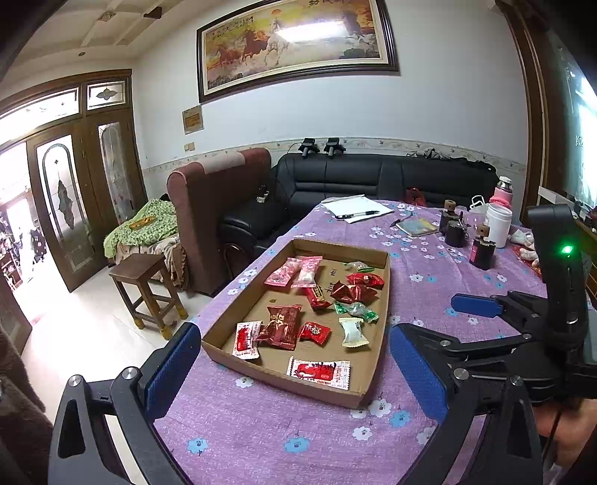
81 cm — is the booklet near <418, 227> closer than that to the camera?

yes

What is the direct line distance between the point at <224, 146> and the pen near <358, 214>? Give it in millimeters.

1913

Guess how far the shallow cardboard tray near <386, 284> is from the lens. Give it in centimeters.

34.9

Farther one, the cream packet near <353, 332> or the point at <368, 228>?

point at <368, 228>

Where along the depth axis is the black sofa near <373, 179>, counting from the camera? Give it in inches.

57.6

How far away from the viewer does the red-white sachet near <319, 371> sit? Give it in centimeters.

23.8

